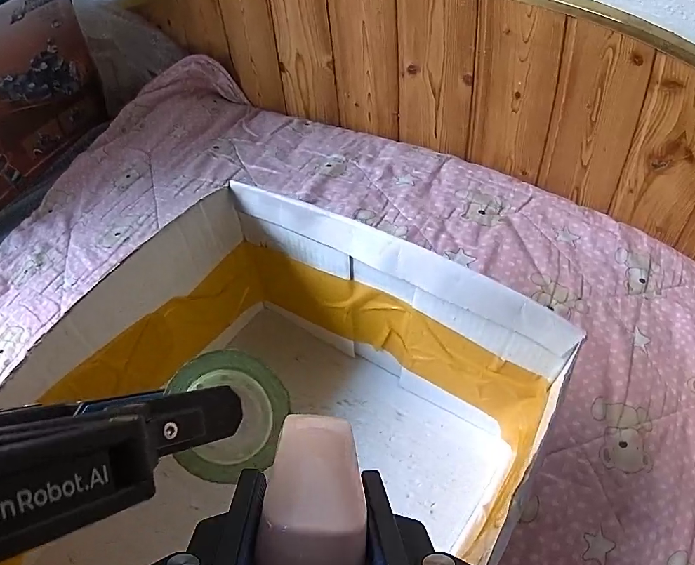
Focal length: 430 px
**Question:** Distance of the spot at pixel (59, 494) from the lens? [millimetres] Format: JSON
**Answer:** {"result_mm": 57}

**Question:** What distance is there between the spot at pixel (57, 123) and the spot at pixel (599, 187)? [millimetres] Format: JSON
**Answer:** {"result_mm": 817}

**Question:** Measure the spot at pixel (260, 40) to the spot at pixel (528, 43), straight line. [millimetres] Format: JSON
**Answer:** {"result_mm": 356}

